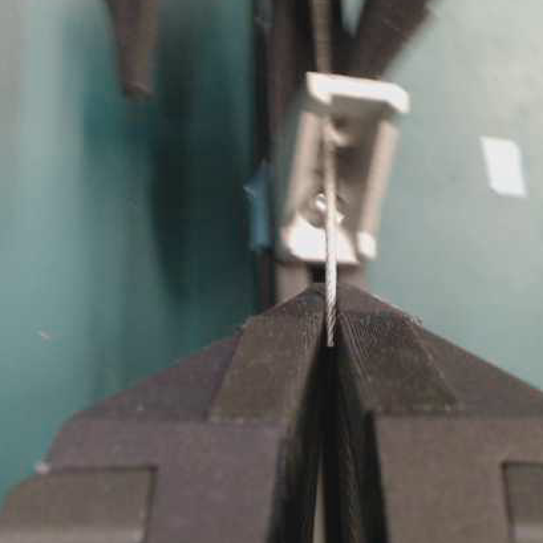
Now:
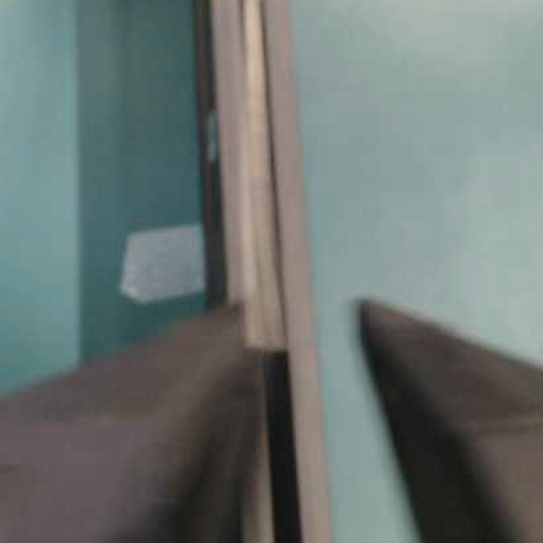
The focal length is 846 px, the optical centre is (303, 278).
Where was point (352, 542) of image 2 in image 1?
out of view
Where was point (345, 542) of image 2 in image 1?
out of view
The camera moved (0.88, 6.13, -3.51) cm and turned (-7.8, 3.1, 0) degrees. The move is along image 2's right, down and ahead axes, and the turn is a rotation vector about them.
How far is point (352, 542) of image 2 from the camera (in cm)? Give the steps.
Same point in image 1: out of view, so can't triangulate
Depth ≈ 20.8 cm
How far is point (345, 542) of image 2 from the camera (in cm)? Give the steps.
Same point in image 1: out of view, so can't triangulate
Depth ≈ 20.8 cm
